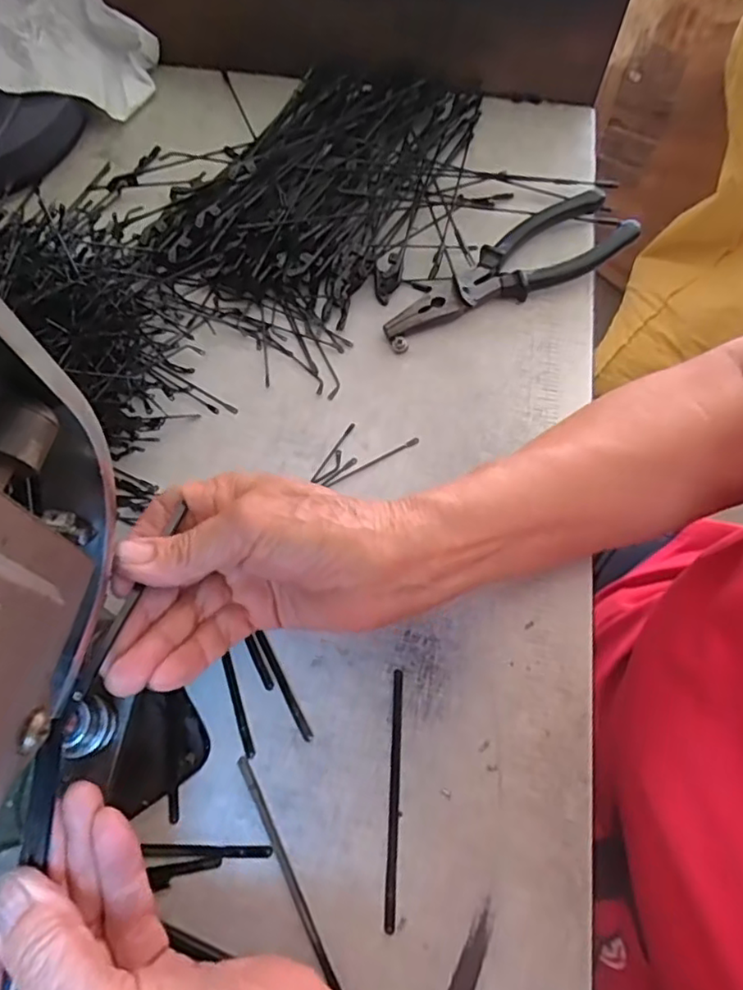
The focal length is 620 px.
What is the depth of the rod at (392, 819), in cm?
27.3
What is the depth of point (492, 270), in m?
0.39
